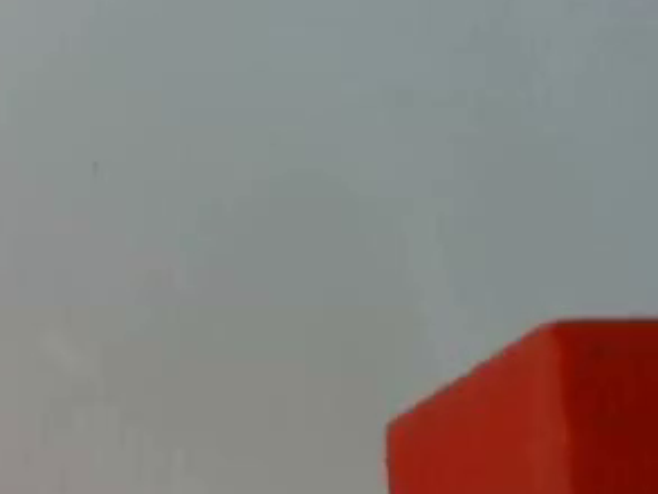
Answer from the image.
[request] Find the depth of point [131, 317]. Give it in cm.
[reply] 20.3 cm.
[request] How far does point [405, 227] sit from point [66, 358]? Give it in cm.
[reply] 5.6 cm.
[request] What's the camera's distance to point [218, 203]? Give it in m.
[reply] 0.208 m.
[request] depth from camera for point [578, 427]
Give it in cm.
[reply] 10.1 cm.
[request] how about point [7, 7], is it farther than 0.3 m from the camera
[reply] Nope.
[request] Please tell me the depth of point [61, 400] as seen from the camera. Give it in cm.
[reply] 19.9 cm.
